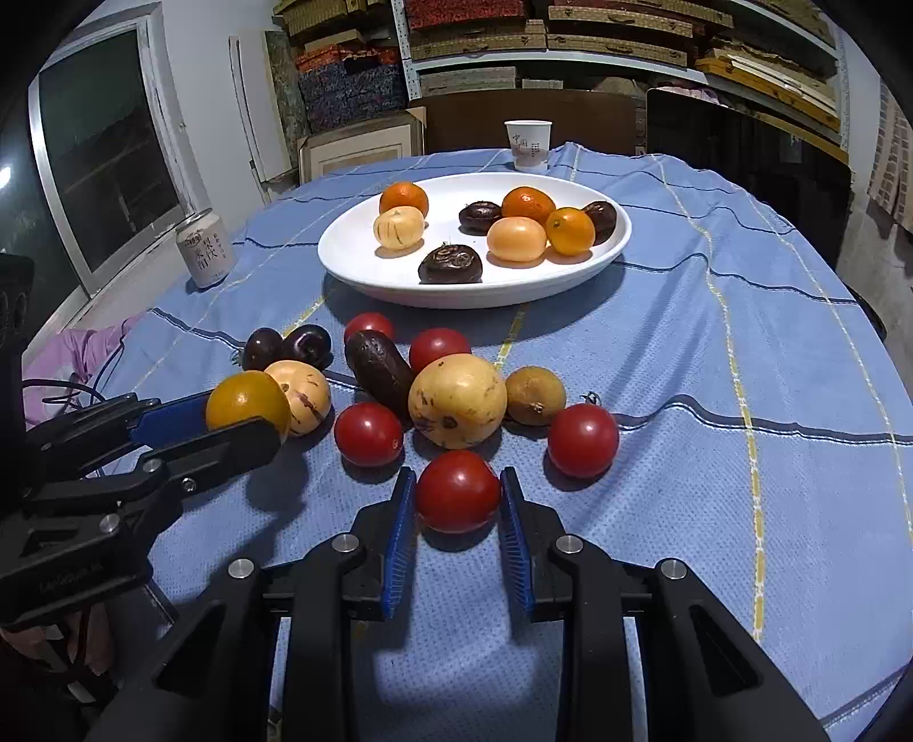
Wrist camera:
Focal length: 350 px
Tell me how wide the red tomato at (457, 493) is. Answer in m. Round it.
0.03

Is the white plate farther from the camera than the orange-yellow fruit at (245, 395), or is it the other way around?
white plate

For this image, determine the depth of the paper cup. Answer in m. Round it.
0.42

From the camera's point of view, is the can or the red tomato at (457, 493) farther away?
can

